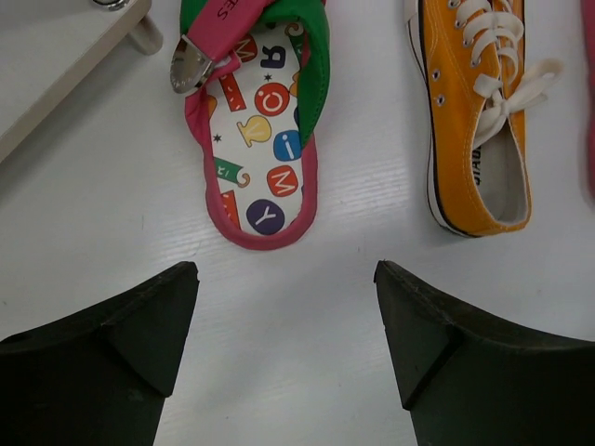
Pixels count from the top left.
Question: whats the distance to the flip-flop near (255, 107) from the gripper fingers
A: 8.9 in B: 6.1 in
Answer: B

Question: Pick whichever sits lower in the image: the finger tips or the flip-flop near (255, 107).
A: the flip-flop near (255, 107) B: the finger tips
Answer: B

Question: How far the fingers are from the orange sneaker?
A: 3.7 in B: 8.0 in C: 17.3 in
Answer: B

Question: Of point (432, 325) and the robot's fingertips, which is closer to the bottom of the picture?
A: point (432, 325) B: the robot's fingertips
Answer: A

